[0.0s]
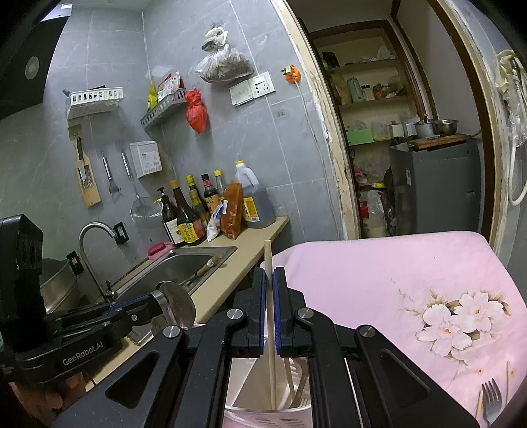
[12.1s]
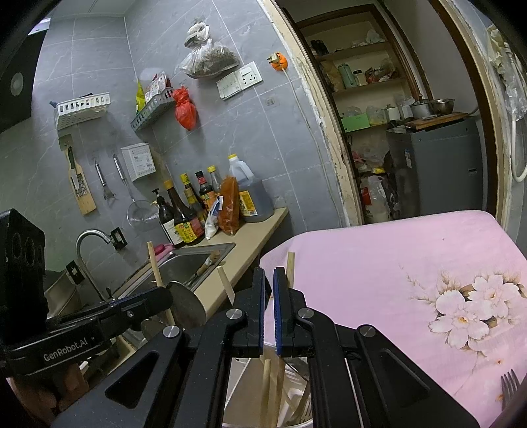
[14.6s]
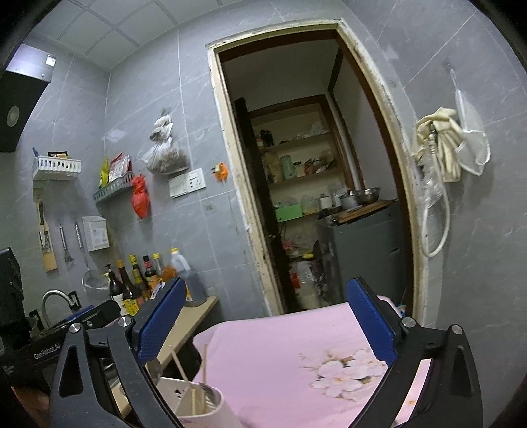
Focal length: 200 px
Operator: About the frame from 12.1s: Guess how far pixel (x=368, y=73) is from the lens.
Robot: The camera is separated from pixel (x=368, y=73) by 1280 mm.
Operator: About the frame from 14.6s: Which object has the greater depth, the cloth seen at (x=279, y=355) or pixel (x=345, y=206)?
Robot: Given the cloth seen at (x=279, y=355) and pixel (x=345, y=206), the farther one from the lens is pixel (x=345, y=206).
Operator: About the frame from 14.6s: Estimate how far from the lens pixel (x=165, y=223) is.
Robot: The z-distance from the camera to pixel (x=165, y=223) is 835 mm.
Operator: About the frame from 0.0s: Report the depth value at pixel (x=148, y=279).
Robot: Pixel (x=148, y=279) sits 647 mm from the camera.
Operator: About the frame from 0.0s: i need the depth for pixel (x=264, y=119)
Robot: The distance between the lens and pixel (x=264, y=119) is 658 mm.
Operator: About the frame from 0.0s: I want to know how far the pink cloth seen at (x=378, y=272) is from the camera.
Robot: The photo places the pink cloth seen at (x=378, y=272) at a depth of 329 mm.
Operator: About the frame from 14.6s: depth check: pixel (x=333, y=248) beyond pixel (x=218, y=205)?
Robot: yes
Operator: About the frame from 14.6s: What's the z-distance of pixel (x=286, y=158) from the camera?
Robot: Relative to the camera, pixel (x=286, y=158) sits at a depth of 2014 mm.
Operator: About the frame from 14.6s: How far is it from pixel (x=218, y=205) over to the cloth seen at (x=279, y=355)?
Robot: The 3D distance between pixel (x=218, y=205) and the cloth seen at (x=279, y=355) comes to 594 mm.
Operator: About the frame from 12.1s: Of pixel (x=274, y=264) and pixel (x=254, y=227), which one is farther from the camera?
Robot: Between pixel (x=274, y=264) and pixel (x=254, y=227), the one that lies farther from the camera is pixel (x=254, y=227).
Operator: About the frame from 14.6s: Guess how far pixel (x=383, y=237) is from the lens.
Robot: The distance from the camera to pixel (x=383, y=237) is 1075 mm.
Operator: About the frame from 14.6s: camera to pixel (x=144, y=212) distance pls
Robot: The depth at pixel (x=144, y=212) is 791 mm.
